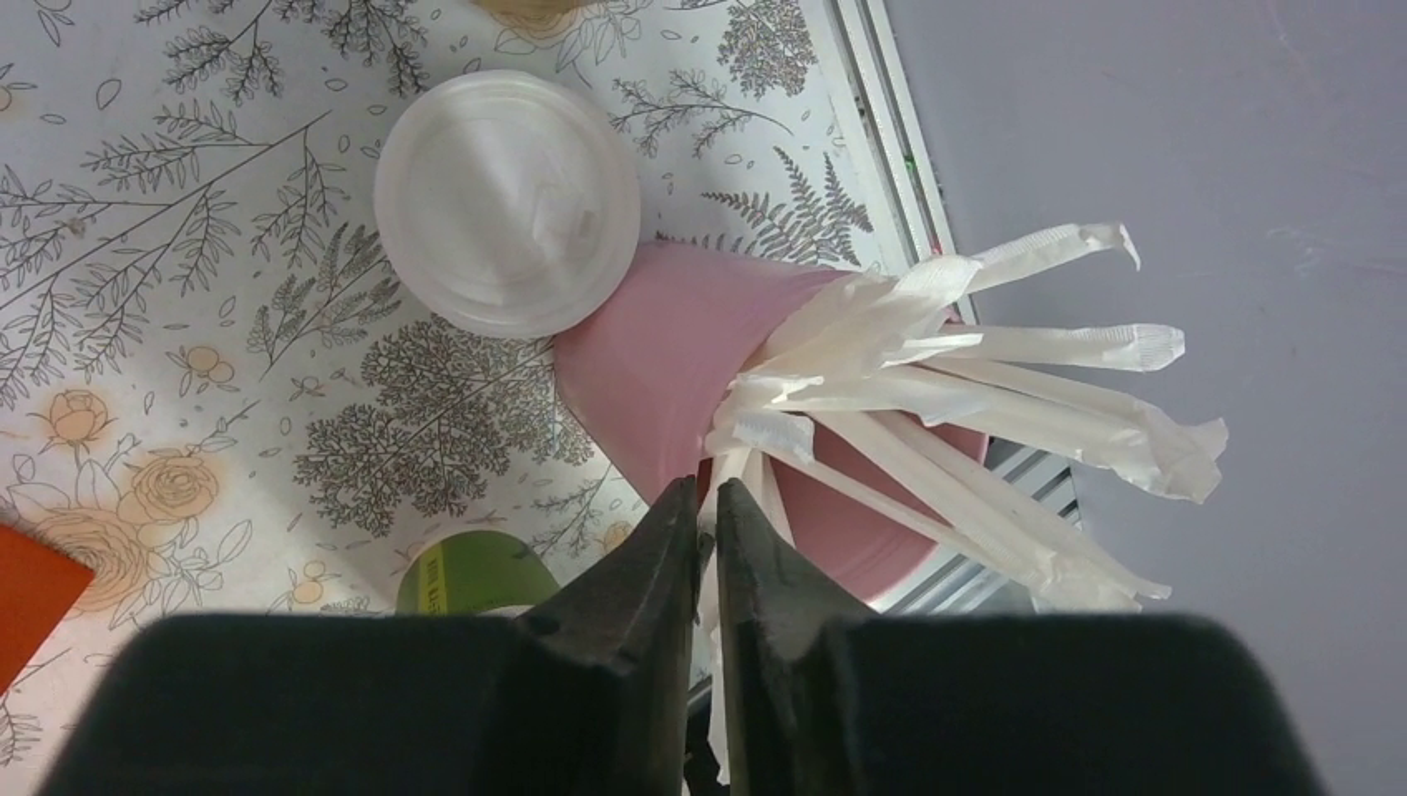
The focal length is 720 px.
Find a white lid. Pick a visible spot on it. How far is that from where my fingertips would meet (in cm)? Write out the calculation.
Where the fingertips would meet: pixel (706, 494), depth: about 14.9 cm
White lid: pixel (505, 169), depth: about 25.7 cm
Forward = object depth - fingertip depth = 25.7 - 14.9 = 10.8 cm
Right of the fingertips: about -7.3 cm
Down from the fingertips: about -10.3 cm
Total distance = sqrt(forward^2 + right^2 + down^2) = sqrt(10.8^2 + (-7.3)^2 + (-10.3)^2) = 16.6 cm
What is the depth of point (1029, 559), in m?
0.209
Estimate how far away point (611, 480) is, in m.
0.353
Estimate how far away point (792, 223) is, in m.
0.356
